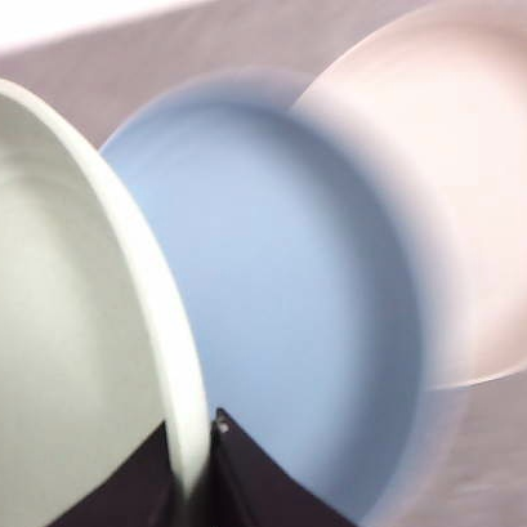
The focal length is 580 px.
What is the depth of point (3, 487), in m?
0.194
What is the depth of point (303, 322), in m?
0.247
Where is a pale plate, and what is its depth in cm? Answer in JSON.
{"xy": [22, 348], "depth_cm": 18.7}
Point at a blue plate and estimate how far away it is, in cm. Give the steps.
Pixel: (273, 228)
Edge pixels: (207, 86), (381, 495)
Apparent size = √((381 - 207)² + (495 - 86)²) = 444 px
Real size ≈ 17.7 cm
Distance from the camera = focal length × real size / apparent size = 580 × 17.7 / 444 = 23.1 cm
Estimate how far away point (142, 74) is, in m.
0.527
